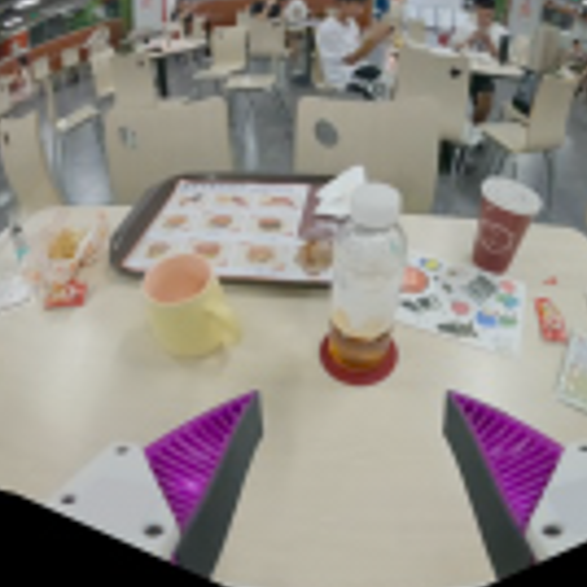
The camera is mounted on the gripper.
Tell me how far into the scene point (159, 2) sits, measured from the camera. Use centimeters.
518.4
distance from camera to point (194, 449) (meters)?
0.114
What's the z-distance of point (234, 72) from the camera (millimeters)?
2996
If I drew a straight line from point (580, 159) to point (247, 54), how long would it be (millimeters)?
3490
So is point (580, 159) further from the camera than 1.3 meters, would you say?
yep
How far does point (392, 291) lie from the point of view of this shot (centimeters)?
33.4
